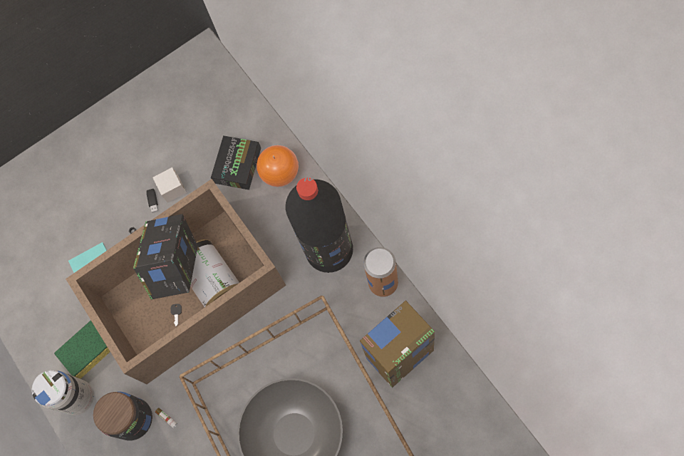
**Seen from the camera, which is farther off, the spot at pixel 434,307 or the spot at pixel 328,429? Tell me briefly.**
the spot at pixel 434,307

**Depth comparison between the spot at pixel 486,173 and the box at pixel 236,162: which is farther? Answer in a sentence.**
I'd go with the spot at pixel 486,173.

**Let me know the depth of the jar at pixel 122,416. Round it. Answer in a sentence.**
That's 5 ft.

**Say the depth of the bottle at pixel 320,224. Round it. Answer in a sentence.**
I'd estimate 4 ft.

